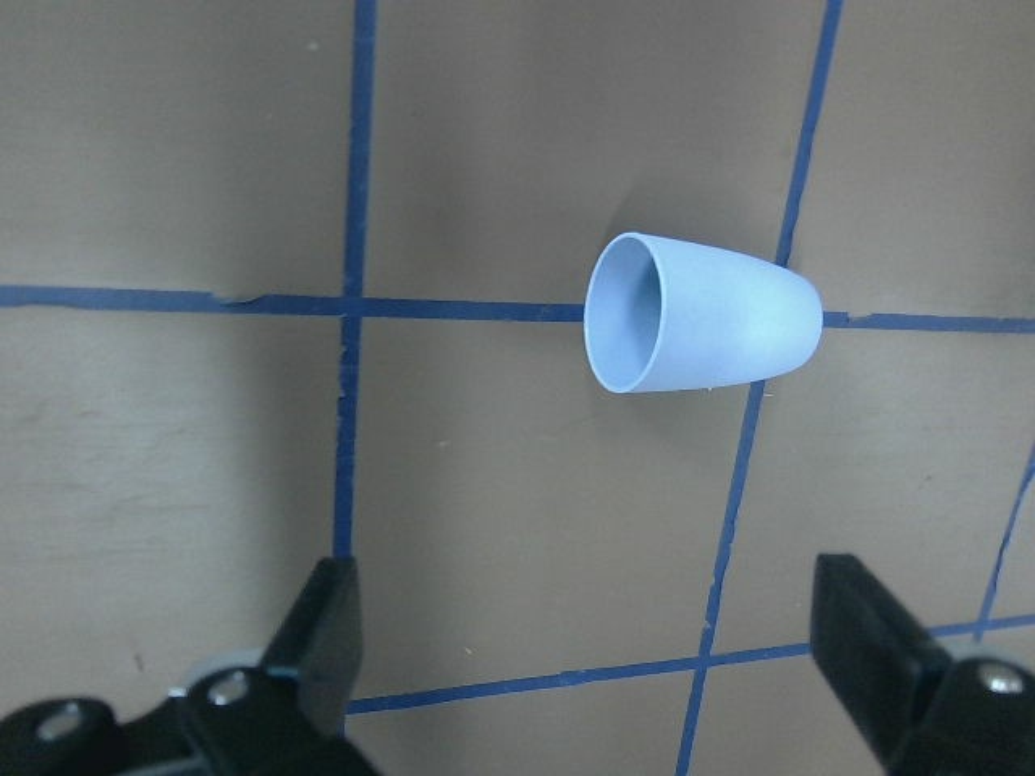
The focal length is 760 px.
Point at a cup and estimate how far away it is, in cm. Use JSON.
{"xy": [684, 316], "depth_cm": 34.2}
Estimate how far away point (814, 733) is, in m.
0.56
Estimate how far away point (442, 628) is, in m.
0.45
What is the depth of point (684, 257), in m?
0.35
